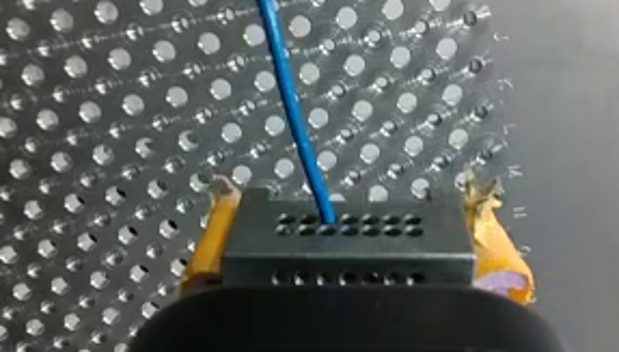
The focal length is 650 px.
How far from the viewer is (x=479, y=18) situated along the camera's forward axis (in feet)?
0.93

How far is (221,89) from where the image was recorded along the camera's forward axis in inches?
11.49

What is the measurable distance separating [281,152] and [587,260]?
0.17 m

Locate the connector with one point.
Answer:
[346,247]

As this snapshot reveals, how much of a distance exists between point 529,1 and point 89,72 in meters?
0.20

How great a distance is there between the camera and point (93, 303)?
13.01 inches

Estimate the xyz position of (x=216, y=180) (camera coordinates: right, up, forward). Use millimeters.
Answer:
(-42, -2, 301)

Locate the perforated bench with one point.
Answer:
[54,76]

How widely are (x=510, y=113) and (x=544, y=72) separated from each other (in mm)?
29

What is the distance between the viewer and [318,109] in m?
0.29

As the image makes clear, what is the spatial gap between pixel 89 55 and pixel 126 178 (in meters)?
0.06

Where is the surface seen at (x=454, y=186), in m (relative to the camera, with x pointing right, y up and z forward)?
(0.068, -0.005, 0.301)

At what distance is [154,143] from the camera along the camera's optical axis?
0.30 m

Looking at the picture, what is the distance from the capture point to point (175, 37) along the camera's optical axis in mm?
288

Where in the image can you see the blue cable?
(285, 85)

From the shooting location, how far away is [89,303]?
33.2 centimetres

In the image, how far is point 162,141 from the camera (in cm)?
30.1
